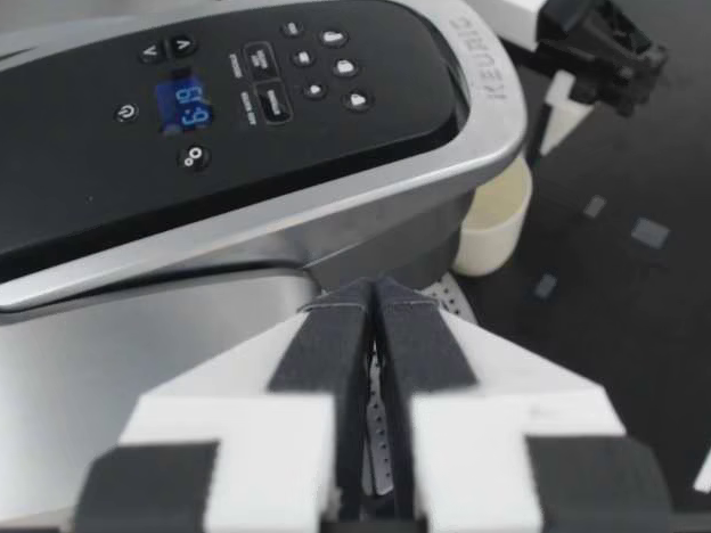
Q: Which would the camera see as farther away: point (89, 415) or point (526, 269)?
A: Point (526, 269) is further.
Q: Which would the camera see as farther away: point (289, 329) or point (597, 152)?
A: Point (597, 152) is further.
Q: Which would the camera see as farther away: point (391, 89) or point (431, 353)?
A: Point (391, 89) is further.
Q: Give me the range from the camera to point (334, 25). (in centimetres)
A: That's 27.1 centimetres.
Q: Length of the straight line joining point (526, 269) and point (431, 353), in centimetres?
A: Estimated: 47.5 centimetres.
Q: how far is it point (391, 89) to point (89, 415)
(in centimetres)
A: 14.6 centimetres or so.
